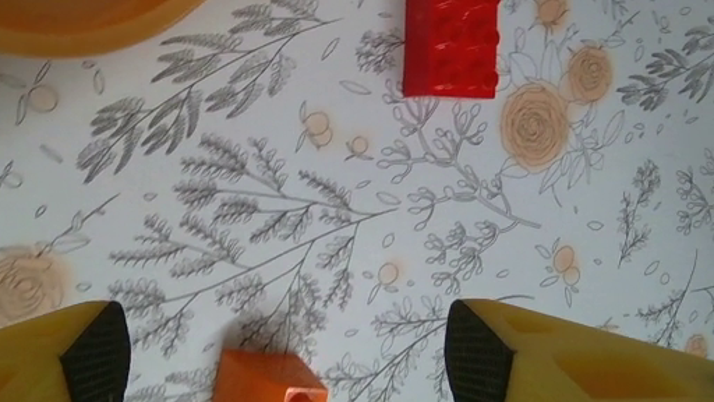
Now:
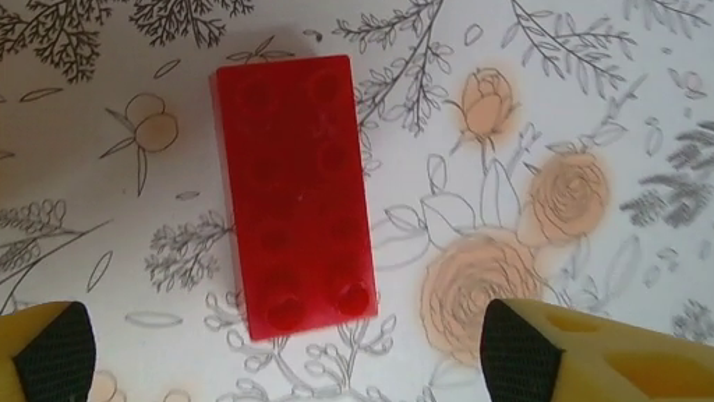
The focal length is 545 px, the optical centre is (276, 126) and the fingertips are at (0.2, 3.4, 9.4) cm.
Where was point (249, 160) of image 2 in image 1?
out of view
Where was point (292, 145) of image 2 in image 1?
out of view
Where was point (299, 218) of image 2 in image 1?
[462, 26]
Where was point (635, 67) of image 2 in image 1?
[634, 5]
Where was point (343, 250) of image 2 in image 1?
[484, 50]
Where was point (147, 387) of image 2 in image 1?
[345, 130]
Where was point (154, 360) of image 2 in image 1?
[351, 114]
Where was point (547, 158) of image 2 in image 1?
[580, 47]
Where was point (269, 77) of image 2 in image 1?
out of view
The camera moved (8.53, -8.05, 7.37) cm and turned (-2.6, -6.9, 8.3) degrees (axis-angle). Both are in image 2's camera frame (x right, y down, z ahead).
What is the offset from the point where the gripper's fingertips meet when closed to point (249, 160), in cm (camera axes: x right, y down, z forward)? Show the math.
Same point in image 1: out of view, so can't triangulate
Estimated depth ~ 12.3 cm
Right of the camera = (x - centre x) * depth / focal length = (249 - 276) * 12.3 / 545 = -0.6 cm
Down from the camera = (y - centre y) * depth / focal length = (160 - 126) * 12.3 / 545 = 0.8 cm
From the fingertips = (right, down, depth) - fingertips = (-0.6, 0.8, 12.3) - (0.2, 3.4, 9.4) = (-0.8, -2.6, 2.9) cm
Between the fingers? no
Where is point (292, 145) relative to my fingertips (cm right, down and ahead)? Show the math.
Same point in image 1: out of view, so can't triangulate
Estimated depth ~ 12.4 cm
Right of the camera = (x - centre x) * depth / focal length = (292 - 276) * 12.4 / 545 = 0.4 cm
Down from the camera = (y - centre y) * depth / focal length = (145 - 126) * 12.4 / 545 = 0.4 cm
From the fingertips = (right, down, depth) - fingertips = (0.4, 0.4, 12.4) - (0.2, 3.4, 9.4) = (0.2, -3.0, 3.0) cm
Between the fingers? no
